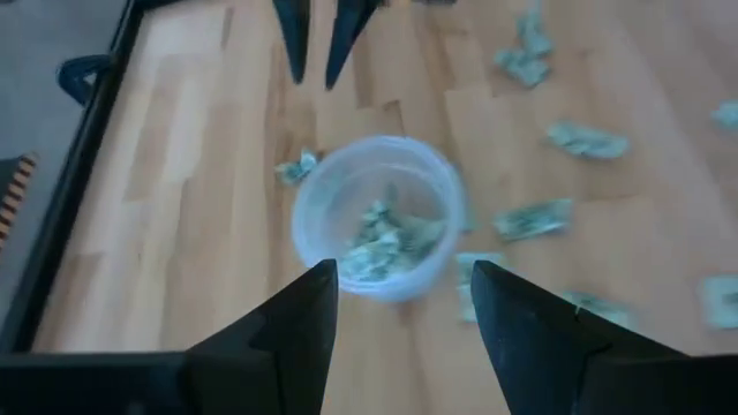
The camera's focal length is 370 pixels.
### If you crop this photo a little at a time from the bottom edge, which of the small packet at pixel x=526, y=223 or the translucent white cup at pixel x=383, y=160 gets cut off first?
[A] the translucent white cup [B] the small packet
B

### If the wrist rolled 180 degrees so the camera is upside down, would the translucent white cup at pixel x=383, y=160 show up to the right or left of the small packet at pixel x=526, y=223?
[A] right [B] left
A

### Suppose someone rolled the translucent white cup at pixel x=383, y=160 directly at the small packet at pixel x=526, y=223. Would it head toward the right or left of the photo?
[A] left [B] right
B

